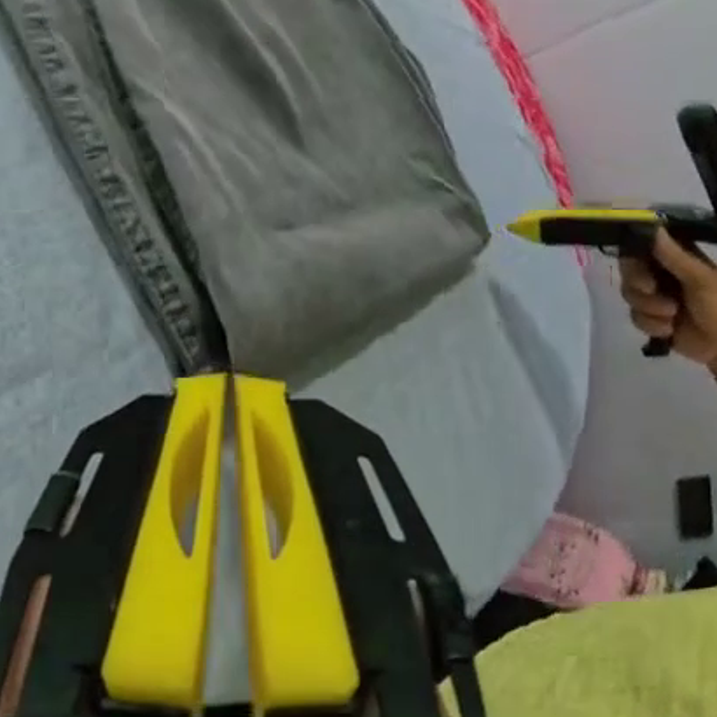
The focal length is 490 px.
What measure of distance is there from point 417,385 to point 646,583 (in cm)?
142.4

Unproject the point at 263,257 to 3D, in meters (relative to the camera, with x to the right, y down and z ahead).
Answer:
(-0.055, -0.060, 0.287)

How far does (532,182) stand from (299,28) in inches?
25.90

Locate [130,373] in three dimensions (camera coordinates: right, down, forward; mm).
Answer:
(-123, 7, 248)

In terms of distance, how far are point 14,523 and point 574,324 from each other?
990 mm

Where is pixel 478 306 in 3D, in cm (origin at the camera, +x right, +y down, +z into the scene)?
(14.7, -6.3, 60.5)

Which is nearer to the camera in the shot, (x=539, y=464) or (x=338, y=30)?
(x=338, y=30)

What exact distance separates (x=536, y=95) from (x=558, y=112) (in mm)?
113

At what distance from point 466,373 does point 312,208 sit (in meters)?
0.26

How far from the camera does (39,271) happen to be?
21.7 centimetres

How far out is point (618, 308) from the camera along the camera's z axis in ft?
4.76

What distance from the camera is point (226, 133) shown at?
0.32 metres

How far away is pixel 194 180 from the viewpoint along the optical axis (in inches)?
10.00

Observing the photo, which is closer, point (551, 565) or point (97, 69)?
point (97, 69)

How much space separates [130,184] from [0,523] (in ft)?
0.64

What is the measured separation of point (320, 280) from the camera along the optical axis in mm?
339

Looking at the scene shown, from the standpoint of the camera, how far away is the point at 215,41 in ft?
1.09

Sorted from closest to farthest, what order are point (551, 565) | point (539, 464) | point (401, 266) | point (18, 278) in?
point (18, 278) < point (401, 266) < point (539, 464) < point (551, 565)

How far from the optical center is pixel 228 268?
251 millimetres

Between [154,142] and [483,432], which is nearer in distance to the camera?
[154,142]

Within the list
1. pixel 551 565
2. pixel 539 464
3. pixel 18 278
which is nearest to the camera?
pixel 18 278

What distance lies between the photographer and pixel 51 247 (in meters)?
0.22

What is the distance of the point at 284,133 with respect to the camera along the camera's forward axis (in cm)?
37.6
